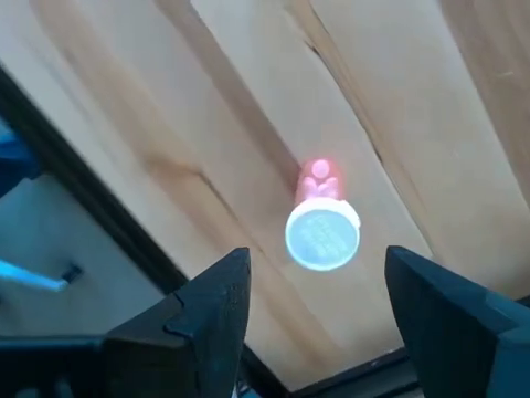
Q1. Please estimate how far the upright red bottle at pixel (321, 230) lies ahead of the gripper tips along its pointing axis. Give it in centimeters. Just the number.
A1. 2.3

